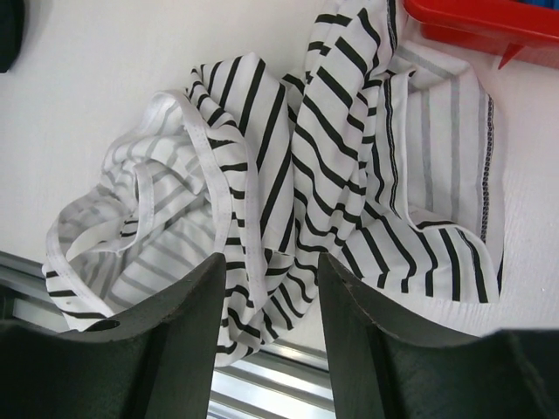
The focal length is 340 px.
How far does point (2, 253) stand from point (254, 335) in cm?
33.0

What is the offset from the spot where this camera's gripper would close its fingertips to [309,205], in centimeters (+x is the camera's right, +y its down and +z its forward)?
(2.4, -2.5, 8.0)

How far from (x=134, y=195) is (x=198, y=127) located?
0.154 m

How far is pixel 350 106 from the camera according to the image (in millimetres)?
198

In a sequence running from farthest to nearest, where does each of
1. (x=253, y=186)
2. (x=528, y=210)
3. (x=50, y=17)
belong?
(x=50, y=17) → (x=528, y=210) → (x=253, y=186)

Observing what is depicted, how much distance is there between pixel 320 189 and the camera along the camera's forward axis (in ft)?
0.706

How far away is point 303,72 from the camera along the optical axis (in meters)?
0.254

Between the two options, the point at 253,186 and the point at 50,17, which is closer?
the point at 253,186

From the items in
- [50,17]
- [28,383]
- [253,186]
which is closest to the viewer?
[28,383]

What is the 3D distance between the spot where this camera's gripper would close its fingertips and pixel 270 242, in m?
0.075

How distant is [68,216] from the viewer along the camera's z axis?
296 mm

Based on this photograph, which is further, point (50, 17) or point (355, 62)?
point (50, 17)

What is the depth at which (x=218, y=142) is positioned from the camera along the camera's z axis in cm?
20.7

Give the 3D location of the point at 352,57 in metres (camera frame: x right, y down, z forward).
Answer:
(0.042, -0.089, 0.194)

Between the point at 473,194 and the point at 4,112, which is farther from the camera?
the point at 4,112

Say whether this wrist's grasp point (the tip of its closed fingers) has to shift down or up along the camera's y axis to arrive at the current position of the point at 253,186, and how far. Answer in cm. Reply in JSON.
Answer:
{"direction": "up", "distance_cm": 3.7}

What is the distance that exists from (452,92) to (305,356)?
232 millimetres

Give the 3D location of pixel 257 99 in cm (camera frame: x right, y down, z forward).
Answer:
(-1.5, -7.5, 22.7)

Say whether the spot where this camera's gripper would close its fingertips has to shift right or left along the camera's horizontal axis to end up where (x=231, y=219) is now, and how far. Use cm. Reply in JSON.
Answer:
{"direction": "left", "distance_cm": 2.9}

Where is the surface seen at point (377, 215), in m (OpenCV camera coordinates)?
(0.075, 0.002, 0.259)

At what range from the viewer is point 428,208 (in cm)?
25.6

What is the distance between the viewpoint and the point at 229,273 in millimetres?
228

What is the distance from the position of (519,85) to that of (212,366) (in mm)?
262

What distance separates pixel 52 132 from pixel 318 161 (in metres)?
0.295

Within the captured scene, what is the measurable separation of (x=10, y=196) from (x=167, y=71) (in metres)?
0.234

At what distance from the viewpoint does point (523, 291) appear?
24.2cm

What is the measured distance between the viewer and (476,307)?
0.252m
